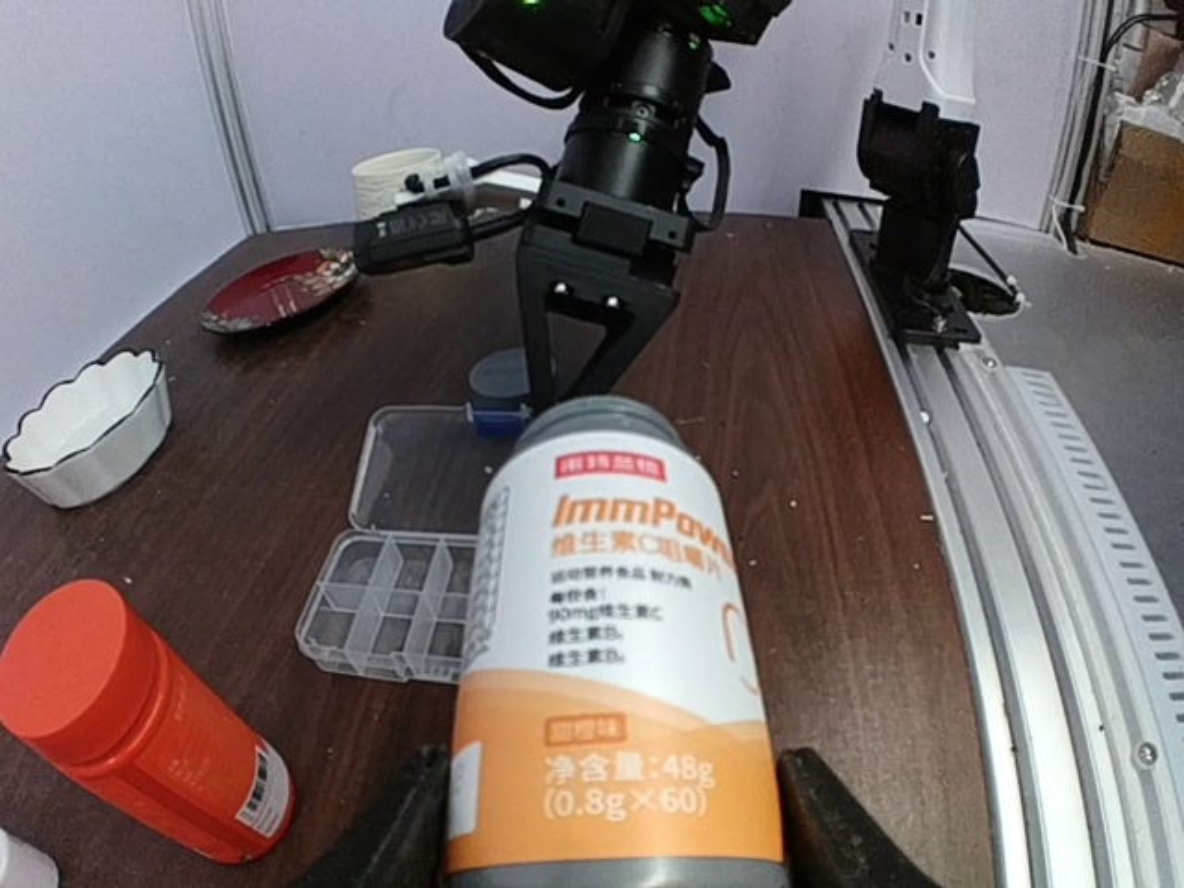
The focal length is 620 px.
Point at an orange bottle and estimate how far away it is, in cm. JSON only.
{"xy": [139, 742], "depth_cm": 11.8}
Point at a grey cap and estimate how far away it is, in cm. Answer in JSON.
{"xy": [502, 383], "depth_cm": 34.5}
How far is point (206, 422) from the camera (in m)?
0.369
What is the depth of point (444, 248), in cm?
25.3
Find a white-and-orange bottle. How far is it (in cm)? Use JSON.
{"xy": [620, 631], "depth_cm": 8.3}
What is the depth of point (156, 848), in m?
0.164
